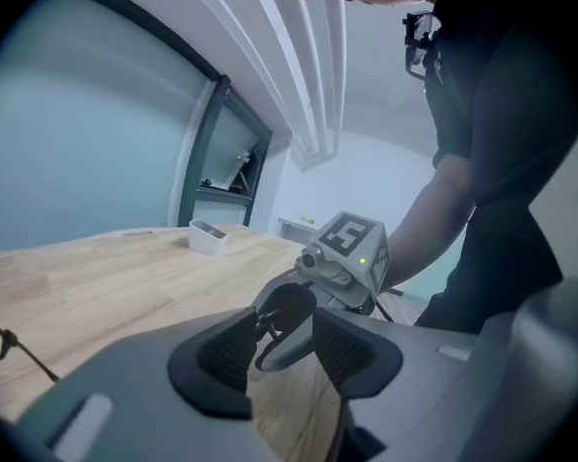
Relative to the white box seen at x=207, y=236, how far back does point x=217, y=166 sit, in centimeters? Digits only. 103
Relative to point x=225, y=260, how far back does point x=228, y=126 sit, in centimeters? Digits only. 77
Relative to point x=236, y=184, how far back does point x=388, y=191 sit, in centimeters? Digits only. 54
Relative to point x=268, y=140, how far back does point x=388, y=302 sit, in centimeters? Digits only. 27
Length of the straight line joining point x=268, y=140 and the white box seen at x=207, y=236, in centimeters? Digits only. 177
